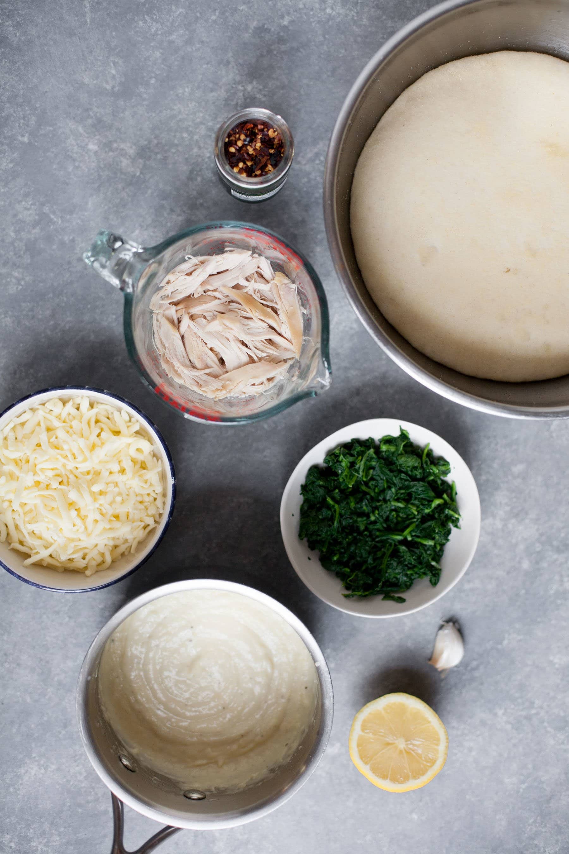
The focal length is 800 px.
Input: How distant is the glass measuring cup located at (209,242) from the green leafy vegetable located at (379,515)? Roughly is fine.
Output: 8 inches
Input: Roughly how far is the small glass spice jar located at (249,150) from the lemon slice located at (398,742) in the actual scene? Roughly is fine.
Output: 15 inches
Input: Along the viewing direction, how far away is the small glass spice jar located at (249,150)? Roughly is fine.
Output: 19 inches
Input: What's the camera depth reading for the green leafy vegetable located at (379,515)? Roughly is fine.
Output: 20 inches
